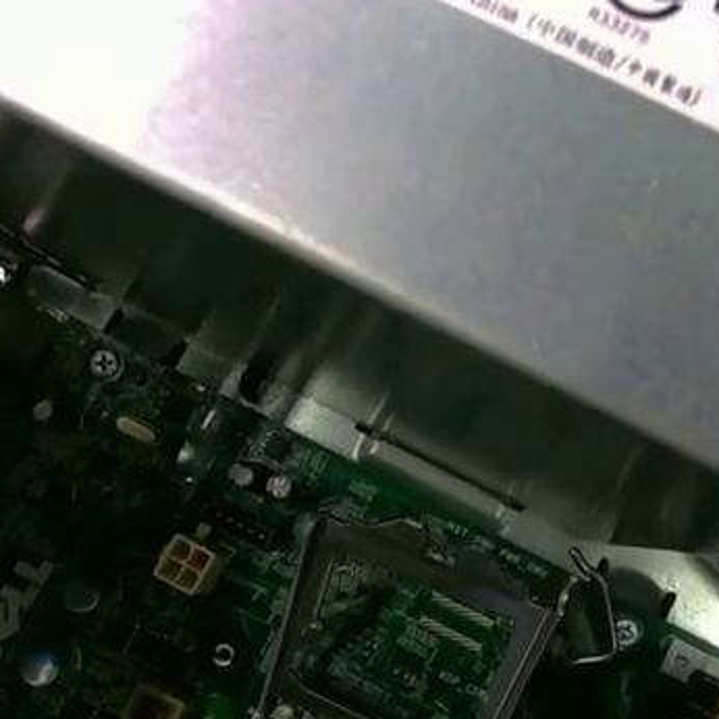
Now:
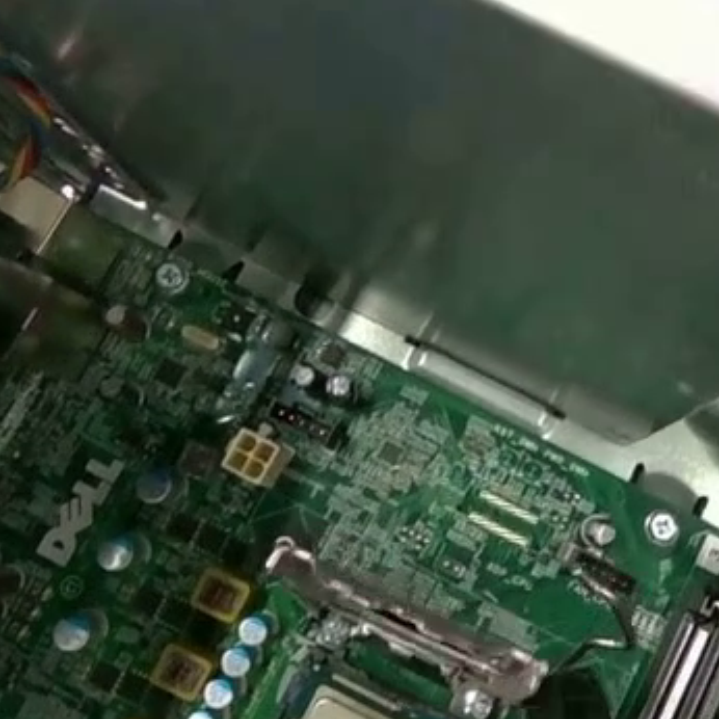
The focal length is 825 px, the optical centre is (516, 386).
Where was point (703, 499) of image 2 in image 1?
[670, 596]
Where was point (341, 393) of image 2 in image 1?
[282, 495]
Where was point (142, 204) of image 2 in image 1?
[79, 283]
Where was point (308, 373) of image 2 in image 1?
[248, 472]
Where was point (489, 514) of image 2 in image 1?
[441, 617]
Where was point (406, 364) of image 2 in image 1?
[356, 453]
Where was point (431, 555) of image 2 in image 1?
[379, 663]
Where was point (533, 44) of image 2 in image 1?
[377, 305]
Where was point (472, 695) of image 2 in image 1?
out of view
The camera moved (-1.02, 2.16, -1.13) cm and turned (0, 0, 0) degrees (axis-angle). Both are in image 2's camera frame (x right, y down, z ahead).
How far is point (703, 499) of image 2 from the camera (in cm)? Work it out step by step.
Match in image 1: (670, 596)
Lens distortion: small
With the camera's turn undone = (670, 596) rotated by (0, 0, 0) degrees = (670, 596)
Parallax in y = 596 − 499 = 97 px
Pixels from centre = 596 − 386 = 210 px
Depth = (focal length × move down − pixels from centre × move ahead) / parallax = (825 × 2.16 − 210 × (-1.13)) / 97 = (1782 − (-237.3)) / 97 = 2019.3 / 97 = 20.8 cm
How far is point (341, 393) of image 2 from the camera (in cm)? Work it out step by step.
Match in image 1: (282, 495)
Lens distortion: small
With the camera's turn undone = (282, 495) rotated by (0, 0, 0) degrees = (282, 495)
Parallax in y = 495 − 393 = 102 px
Pixels from centre = 495 − 386 = 109 px
Depth = (focal length × move down − pixels from centre × move ahead) / parallax = (825 × 2.16 − 109 × (-1.13)) / 102 = (1782 − (-123.17)) / 102 = 1905.17 / 102 = 18.7 cm
